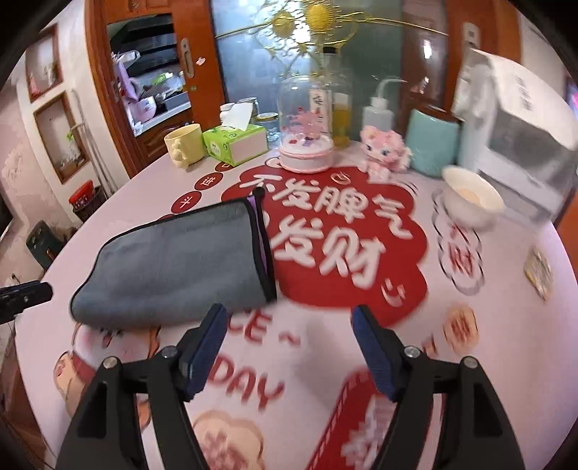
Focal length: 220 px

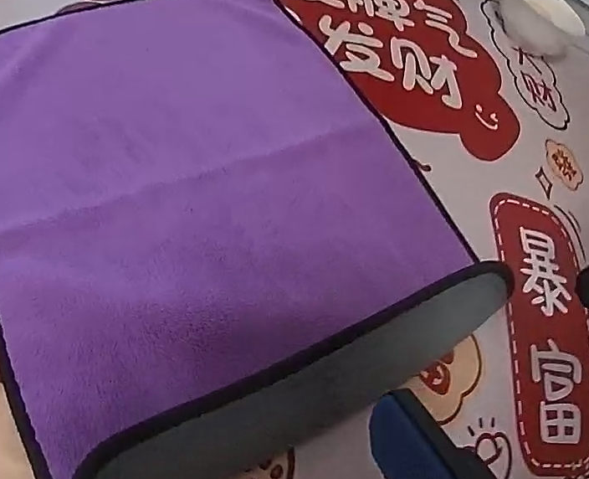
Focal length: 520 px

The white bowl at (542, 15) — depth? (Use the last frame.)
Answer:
Close to 47.9 centimetres.
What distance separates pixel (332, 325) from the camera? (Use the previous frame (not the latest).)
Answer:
About 20.0 centimetres from the camera.
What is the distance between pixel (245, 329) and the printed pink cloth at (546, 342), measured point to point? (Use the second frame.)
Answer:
Just about 22.0 centimetres.
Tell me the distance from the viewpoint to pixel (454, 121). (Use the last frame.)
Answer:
Depth: 41.6 centimetres.
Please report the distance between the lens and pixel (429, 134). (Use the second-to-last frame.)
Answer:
I'd say 30.4 centimetres.
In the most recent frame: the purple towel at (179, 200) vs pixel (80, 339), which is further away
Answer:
The purple towel at (179, 200), I'd say.
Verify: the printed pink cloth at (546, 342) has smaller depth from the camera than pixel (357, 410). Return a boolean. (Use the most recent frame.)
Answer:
false
